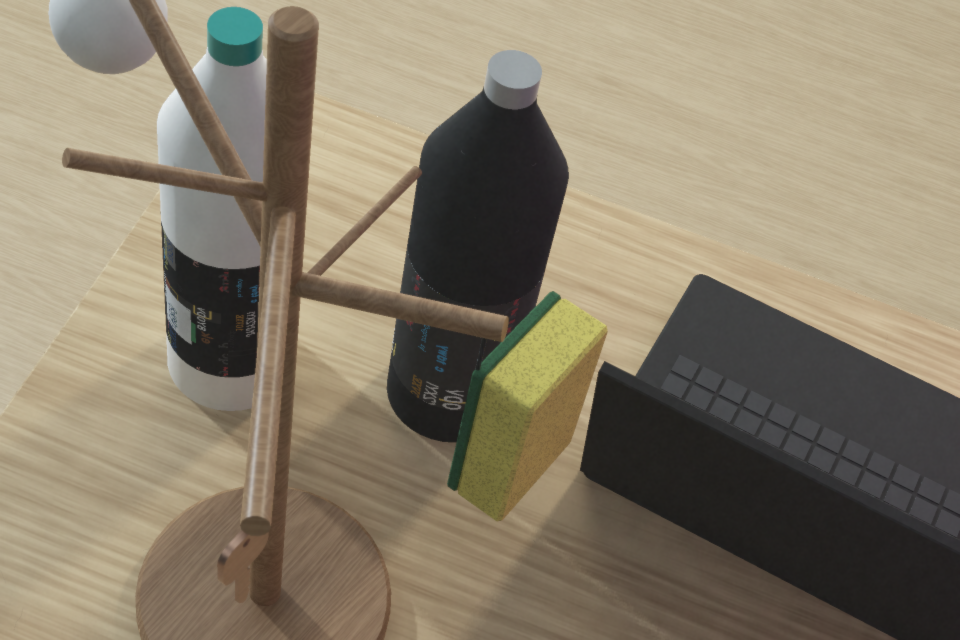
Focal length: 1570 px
In this image, the depth of the bottle at (x=476, y=237) is roughly 0.902 m.
The point at (x=425, y=40) lies at roughly 2.488 m from the camera.
The straight-line distance between the key at (x=239, y=562) and the point at (x=113, y=94) is 1.874 m.
For the sponge at (x=525, y=405) versus the laptop at (x=775, y=490), closer to the camera is the sponge.
The distance between the lens and the key at (x=239, y=562) is 0.562 m.
Along the camera's viewing axis, the point at (x=896, y=222) is 2.384 m out.
In camera coordinates, the point at (x=880, y=288) has a depth of 2.299 m.
In camera coordinates, the point at (x=393, y=52) has a depth of 2.462 m.
